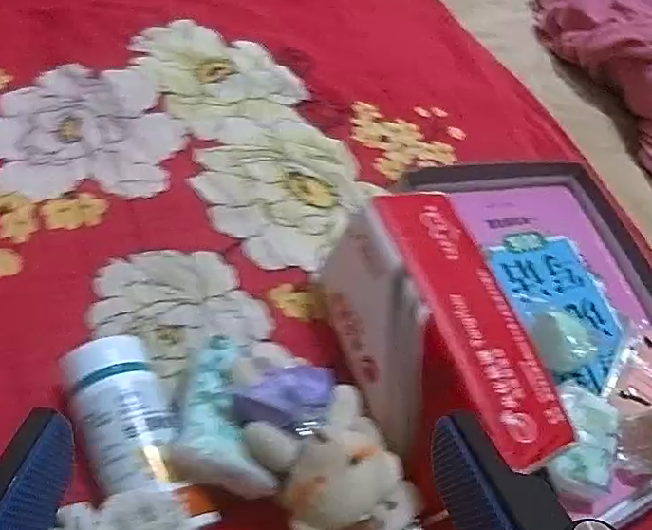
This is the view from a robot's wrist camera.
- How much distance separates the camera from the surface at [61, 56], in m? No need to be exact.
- approximately 0.45 m
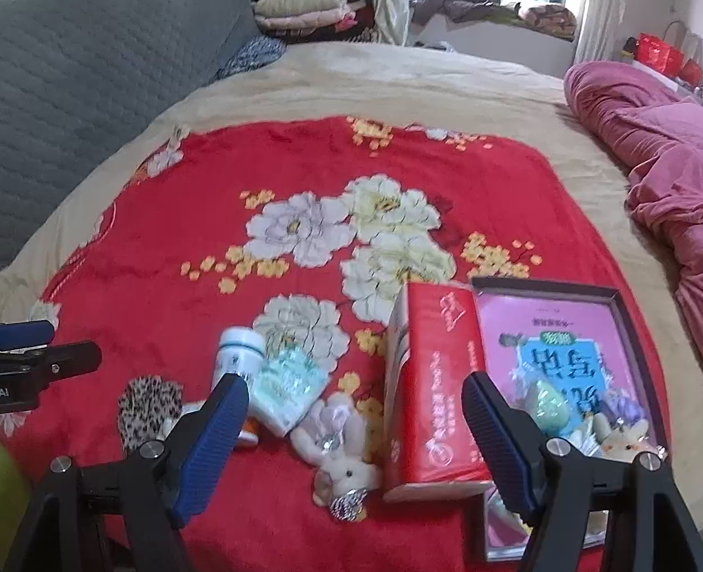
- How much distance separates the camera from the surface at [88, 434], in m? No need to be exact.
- approximately 0.27 m
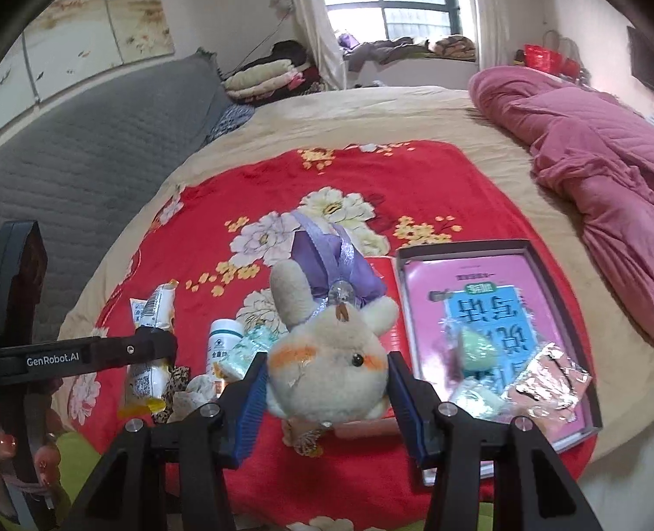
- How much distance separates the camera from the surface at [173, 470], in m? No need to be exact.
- approximately 0.22 m
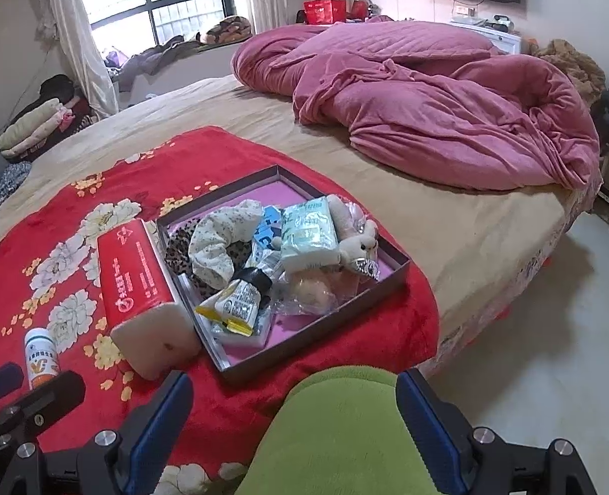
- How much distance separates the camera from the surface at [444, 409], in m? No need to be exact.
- approximately 0.08 m
